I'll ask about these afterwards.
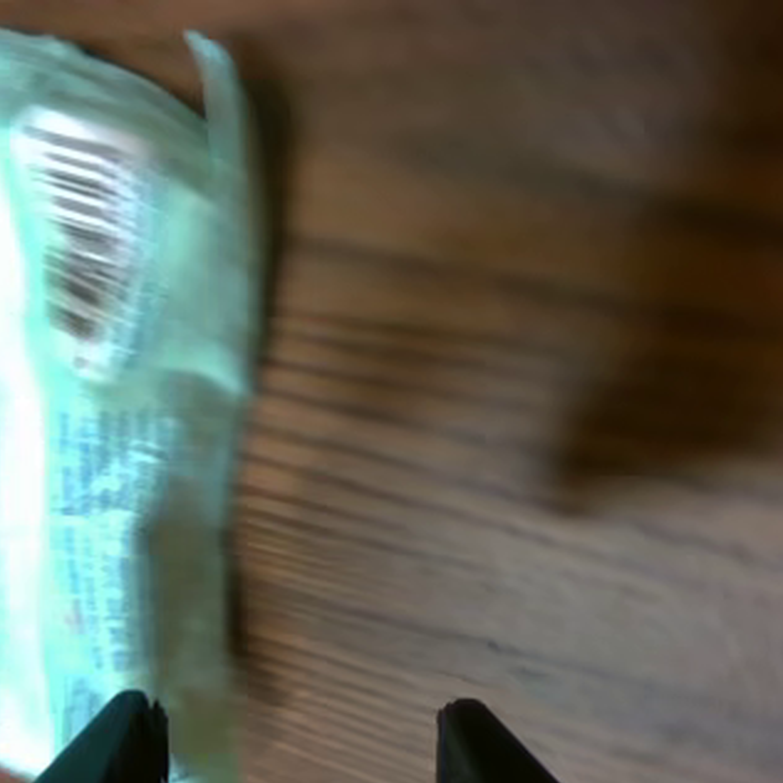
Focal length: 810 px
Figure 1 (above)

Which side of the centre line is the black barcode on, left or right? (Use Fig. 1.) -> Left
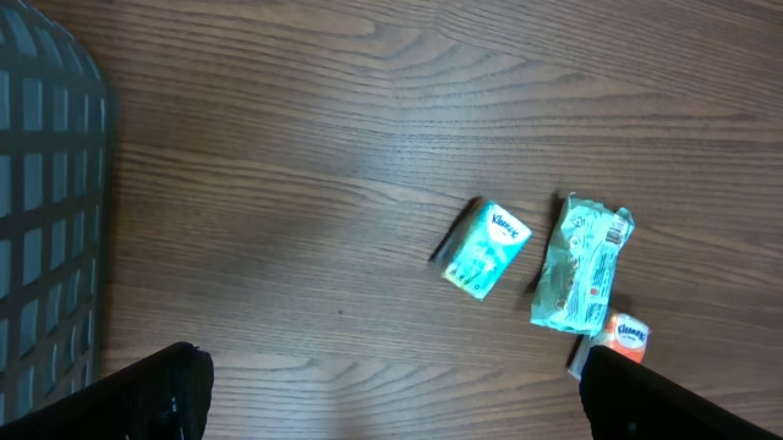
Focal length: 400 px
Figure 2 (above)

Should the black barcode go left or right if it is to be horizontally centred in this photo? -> Left
